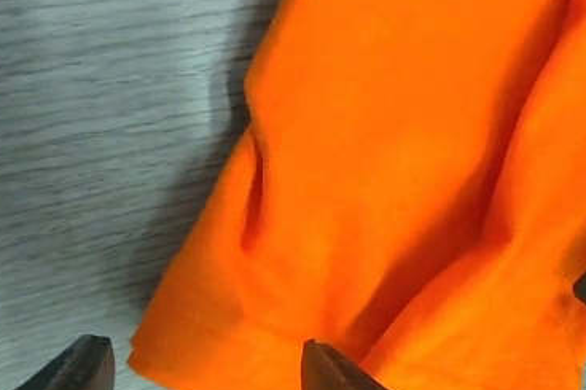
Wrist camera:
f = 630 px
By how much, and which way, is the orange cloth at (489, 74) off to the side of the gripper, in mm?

Right 78 millimetres.

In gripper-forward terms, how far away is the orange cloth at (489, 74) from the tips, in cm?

Around 7.0 centimetres.

